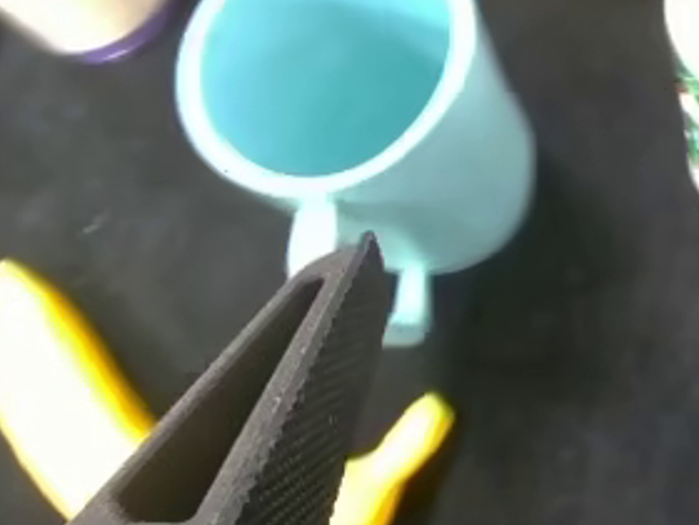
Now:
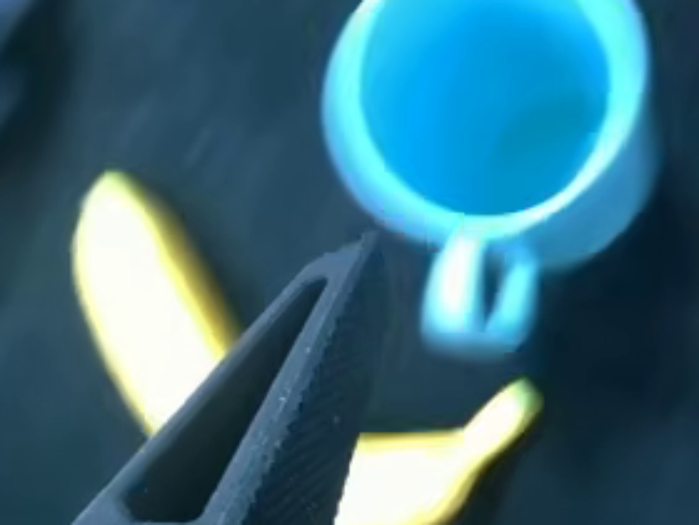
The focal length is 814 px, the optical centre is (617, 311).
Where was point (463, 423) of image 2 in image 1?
[374, 445]
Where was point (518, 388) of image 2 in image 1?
[427, 403]
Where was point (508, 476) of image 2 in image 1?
[432, 494]
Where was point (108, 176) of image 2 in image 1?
[4, 264]
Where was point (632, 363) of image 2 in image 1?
[544, 361]
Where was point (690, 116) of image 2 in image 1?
[568, 113]
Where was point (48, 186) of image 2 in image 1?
out of view
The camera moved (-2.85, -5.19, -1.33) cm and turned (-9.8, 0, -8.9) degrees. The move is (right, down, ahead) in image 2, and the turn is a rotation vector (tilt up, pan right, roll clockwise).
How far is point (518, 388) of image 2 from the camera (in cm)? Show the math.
Same point in image 1: (427, 403)
Lens distortion: small
Without the rotation = (427, 403) rotated by (9.8, 0, 8.9) degrees = (426, 233)
Parallax in y = 233 - 388 = -155 px
Pixels from centre = 233 - 311 = -78 px
Depth = (focal length * move down - pixels from centre * move ahead) / parallax = (814 * (-5.19) - (-78) * (-1.33)) / (-155) = (-4224.66 - 103.74) / (-155) = -4328.4 / (-155) = 27.9 cm
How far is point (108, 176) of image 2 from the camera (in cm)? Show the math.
Same point in image 1: (4, 264)
Lens distortion: too large to triangulate
Depth by eye: about 31.7 cm
